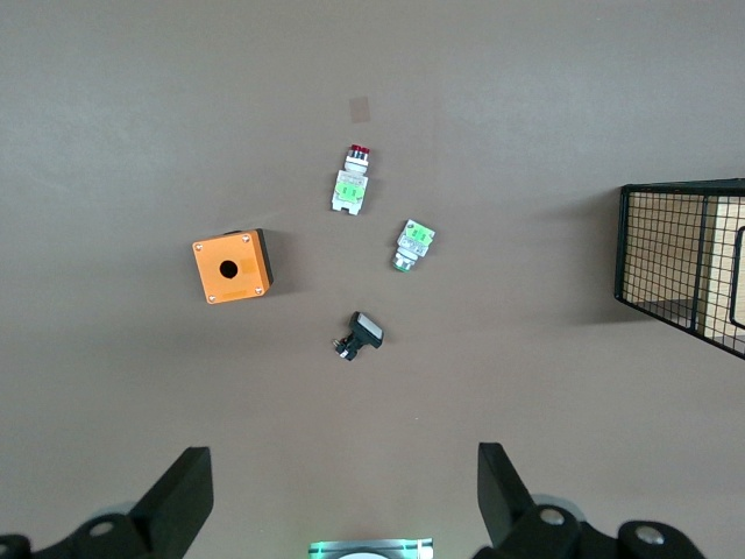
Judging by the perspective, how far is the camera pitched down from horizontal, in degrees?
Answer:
around 77°
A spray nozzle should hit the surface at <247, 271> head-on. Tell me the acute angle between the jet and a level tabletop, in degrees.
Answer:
around 88°
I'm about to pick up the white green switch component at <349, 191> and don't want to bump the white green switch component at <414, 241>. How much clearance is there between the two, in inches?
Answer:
around 2.3 in
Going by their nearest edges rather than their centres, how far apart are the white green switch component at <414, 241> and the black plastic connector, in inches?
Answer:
around 3.0 in
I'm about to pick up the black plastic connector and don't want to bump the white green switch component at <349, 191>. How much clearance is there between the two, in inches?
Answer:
around 5.1 in
